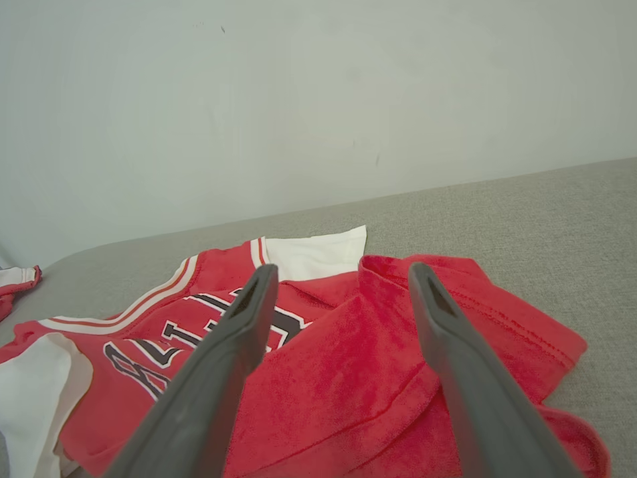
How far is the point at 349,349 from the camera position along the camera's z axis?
18.6 cm

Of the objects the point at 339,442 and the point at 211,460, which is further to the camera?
the point at 339,442

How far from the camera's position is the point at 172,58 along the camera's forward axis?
0.535 m

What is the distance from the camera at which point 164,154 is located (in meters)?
0.636

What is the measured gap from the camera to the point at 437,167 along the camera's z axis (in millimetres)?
520

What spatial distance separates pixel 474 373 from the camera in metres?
0.066

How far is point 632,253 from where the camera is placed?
205mm

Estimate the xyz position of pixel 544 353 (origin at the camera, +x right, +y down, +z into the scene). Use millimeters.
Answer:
(104, 53, 141)

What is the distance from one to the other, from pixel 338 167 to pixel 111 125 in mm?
428

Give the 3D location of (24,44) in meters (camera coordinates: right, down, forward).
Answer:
(-0.511, -0.338, 0.587)

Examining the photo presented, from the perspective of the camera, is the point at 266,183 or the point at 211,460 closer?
the point at 211,460

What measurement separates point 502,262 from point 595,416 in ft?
0.386

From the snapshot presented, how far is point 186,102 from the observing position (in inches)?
22.39

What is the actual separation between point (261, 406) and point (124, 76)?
616 mm

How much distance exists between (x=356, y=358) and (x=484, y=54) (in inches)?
17.60

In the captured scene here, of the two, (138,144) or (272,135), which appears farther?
(138,144)

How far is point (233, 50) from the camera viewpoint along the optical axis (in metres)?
0.504

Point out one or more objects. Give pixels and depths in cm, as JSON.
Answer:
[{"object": "garment", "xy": [340, 373], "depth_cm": 17.4}]
